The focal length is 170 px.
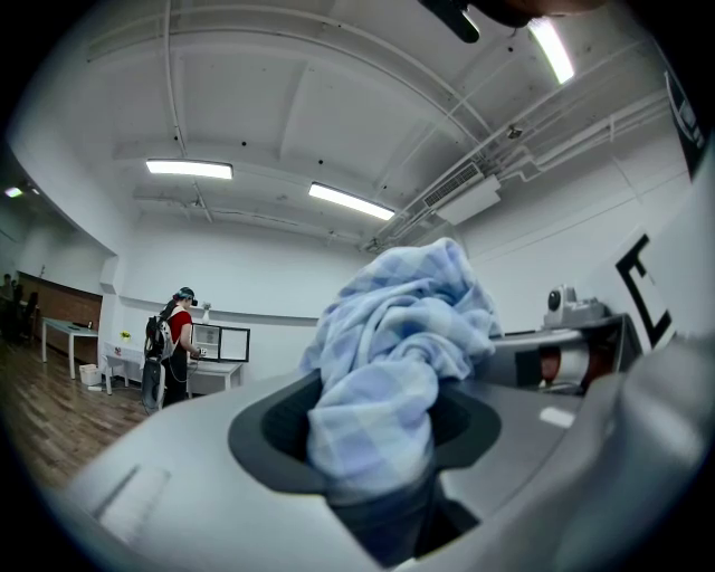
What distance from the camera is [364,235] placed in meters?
3.254

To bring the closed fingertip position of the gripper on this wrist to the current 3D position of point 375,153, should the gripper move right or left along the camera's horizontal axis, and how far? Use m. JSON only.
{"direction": "right", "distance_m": 0.190}

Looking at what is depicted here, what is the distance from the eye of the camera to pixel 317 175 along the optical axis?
6.688 feet

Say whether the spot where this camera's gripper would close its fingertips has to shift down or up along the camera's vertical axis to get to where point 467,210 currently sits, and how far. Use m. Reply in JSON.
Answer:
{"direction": "up", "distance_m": 1.153}

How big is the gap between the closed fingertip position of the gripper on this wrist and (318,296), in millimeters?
3017

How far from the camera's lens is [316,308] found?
2.955 m

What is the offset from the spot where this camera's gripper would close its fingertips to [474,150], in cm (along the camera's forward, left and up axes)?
(123.3, -123.4, 154.4)

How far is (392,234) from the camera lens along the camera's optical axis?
3268 millimetres

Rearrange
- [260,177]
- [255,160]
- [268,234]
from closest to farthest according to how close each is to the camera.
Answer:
1. [255,160]
2. [260,177]
3. [268,234]

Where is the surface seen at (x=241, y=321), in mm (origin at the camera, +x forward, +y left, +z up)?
(2355, 1917, -574)

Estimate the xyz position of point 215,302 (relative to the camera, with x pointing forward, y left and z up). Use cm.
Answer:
(216.8, 230.4, -26.3)

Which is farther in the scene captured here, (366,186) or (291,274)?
(291,274)

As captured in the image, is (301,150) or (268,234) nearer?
(301,150)

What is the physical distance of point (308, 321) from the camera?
2.876 metres

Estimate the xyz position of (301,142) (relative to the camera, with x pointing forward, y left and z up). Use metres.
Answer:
(1.681, 0.756, 1.808)

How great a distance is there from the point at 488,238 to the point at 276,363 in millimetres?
3909

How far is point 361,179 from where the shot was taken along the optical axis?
2.332 metres

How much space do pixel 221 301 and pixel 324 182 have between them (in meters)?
2.386

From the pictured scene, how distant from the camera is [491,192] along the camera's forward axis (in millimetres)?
1729

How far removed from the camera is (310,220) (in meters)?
2.776

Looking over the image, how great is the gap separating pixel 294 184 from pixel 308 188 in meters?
0.225

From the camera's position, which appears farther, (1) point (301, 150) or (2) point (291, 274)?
(2) point (291, 274)

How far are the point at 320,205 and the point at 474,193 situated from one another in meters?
2.355

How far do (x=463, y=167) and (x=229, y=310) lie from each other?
3.964m

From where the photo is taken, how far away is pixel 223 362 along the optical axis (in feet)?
5.623

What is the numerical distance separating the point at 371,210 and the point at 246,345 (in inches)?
97.41

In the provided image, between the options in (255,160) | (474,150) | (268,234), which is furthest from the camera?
(268,234)
